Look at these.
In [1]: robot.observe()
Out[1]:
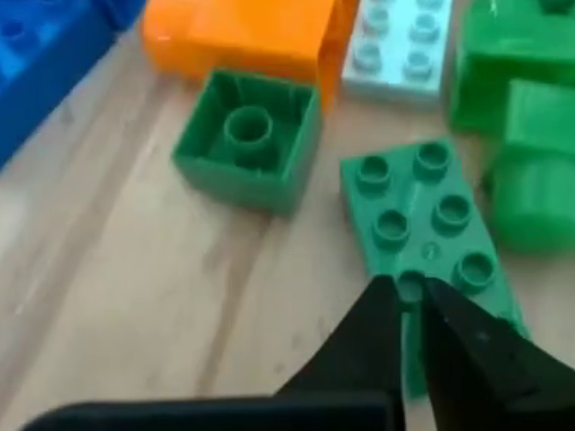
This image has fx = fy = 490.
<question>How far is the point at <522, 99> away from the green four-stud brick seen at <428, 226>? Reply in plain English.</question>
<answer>It's about 42 millimeters.</answer>
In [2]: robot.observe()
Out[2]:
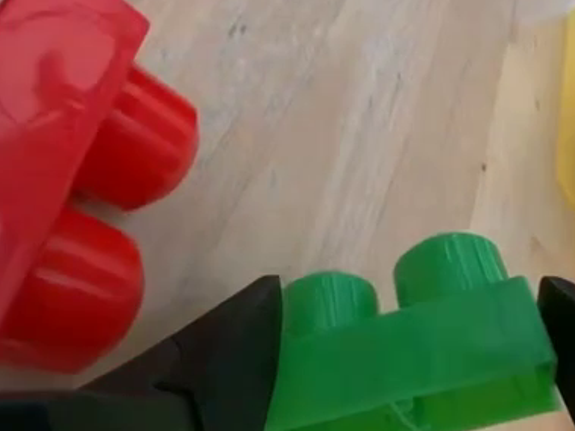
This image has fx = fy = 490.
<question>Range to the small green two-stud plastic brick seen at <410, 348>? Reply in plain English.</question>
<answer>Maybe 89 millimeters.</answer>
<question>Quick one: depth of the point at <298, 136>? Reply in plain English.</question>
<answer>139 millimeters, roughly.</answer>
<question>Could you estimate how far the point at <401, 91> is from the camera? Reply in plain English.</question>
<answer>About 169 millimeters from the camera.</answer>
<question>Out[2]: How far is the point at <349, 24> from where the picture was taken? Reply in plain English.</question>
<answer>160 millimeters from the camera.</answer>
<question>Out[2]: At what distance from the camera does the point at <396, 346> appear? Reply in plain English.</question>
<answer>91 millimeters from the camera.</answer>
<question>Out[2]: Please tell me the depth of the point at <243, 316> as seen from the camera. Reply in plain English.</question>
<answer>Close to 86 millimeters.</answer>
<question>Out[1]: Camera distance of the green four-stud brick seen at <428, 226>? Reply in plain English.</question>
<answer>Somewhere near 122 millimeters.</answer>
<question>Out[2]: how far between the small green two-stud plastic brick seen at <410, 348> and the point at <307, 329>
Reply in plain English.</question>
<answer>Roughly 21 millimeters.</answer>
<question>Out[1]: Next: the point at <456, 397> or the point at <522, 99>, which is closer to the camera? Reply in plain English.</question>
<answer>The point at <456, 397> sits closer.</answer>
